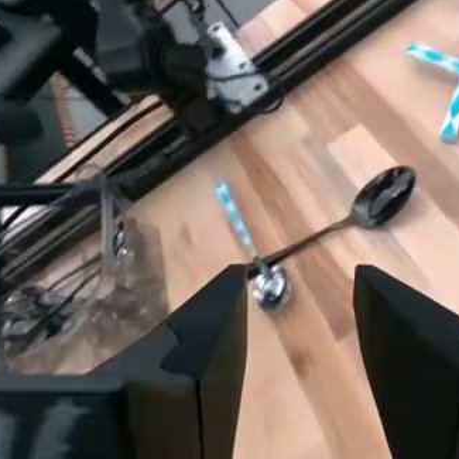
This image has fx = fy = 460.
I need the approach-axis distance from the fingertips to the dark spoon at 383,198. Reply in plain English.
The dark spoon at 383,198: 10.8 inches.
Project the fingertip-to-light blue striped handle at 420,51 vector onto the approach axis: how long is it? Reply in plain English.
That'd be 15.3 inches.
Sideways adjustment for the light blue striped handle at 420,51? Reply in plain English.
Around 5.9 inches to the right.
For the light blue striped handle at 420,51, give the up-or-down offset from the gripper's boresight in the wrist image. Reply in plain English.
Estimate: 1.7 inches up.
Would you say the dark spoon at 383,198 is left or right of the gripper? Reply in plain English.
Right for the dark spoon at 383,198.
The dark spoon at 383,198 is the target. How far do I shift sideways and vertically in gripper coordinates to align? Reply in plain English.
Go 3.7 inches to the right and 2.9 inches down.
